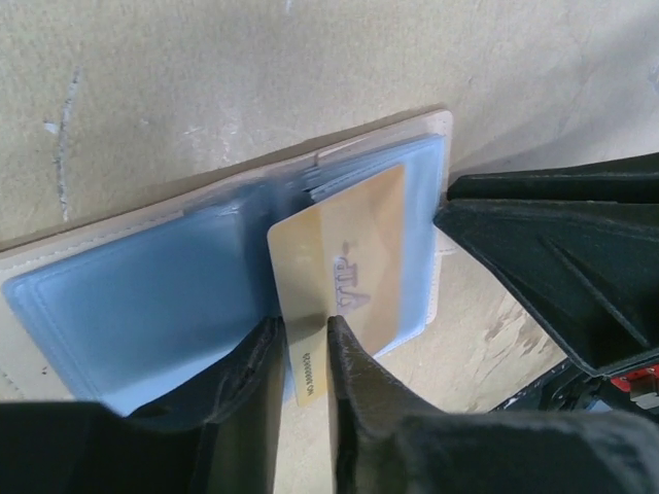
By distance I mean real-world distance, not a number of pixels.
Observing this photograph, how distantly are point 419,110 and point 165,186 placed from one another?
0.088 metres

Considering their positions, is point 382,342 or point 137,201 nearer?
point 137,201

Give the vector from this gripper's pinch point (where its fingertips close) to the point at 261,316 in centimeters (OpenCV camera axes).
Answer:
(-1.6, -0.3, 0.4)

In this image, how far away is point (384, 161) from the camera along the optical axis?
0.491ft

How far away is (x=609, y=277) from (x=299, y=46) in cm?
12.0

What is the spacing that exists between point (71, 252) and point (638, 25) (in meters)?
0.246

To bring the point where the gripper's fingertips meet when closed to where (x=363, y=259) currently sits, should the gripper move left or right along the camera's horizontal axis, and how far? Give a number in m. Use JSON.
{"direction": "right", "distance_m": 0.020}

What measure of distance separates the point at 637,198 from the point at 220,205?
0.444ft

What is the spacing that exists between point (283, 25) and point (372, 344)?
12.6cm

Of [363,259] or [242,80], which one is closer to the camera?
[242,80]

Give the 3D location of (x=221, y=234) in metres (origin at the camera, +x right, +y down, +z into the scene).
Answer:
(-0.032, -0.004, 0.130)

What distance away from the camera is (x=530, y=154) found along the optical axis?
203 millimetres

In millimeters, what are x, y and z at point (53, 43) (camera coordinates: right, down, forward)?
(-57, -42, 90)

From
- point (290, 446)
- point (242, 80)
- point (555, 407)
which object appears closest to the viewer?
point (242, 80)

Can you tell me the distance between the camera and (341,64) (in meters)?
0.128

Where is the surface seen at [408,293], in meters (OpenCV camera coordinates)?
(0.033, 0.020, 0.188)

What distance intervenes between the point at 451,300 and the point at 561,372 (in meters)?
0.225

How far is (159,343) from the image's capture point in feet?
0.438

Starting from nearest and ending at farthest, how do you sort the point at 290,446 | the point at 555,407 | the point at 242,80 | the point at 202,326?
the point at 242,80, the point at 202,326, the point at 290,446, the point at 555,407

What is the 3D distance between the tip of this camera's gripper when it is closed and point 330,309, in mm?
13

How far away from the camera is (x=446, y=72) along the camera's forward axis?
0.151 metres

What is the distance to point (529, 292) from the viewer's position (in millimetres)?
158

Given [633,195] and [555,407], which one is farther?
[555,407]

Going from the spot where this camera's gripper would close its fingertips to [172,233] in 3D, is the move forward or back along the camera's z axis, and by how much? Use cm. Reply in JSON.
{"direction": "back", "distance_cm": 2.6}

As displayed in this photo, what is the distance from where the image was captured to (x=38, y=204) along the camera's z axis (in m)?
0.103

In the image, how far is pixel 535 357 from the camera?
34.2 cm

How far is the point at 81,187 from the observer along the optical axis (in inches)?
4.19
